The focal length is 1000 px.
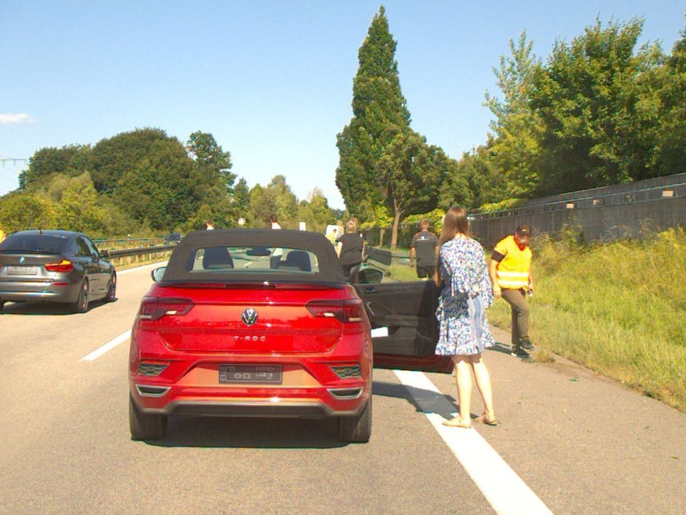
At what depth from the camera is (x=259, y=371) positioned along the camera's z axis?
273 inches

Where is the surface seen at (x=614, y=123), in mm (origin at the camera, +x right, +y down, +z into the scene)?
(8188, -3855, 30660)

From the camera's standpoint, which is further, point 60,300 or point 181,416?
point 60,300

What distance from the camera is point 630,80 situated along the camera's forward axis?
2933 centimetres

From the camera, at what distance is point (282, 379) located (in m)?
6.89

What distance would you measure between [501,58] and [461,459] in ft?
126

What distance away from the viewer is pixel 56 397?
9.19m

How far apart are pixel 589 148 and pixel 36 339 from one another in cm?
2215

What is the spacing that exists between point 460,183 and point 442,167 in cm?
148

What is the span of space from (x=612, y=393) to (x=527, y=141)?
30.4 m

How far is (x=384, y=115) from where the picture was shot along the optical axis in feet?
209

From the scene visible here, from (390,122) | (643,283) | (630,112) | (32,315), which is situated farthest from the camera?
(390,122)

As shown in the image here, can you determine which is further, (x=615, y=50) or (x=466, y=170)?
(x=466, y=170)

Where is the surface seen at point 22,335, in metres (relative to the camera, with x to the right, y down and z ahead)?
(-4.65, 1.08, 14.41)

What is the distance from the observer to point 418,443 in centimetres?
762

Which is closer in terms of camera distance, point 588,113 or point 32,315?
point 32,315

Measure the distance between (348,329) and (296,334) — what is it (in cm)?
37

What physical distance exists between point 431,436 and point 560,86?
24598mm

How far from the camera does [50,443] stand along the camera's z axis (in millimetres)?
7157

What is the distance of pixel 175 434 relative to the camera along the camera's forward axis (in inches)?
282

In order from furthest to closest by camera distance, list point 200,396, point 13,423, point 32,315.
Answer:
point 32,315 > point 13,423 > point 200,396

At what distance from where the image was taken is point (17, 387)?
9691mm

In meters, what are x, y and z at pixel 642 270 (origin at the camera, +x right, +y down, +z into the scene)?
(6.20, 0.25, 21.20)
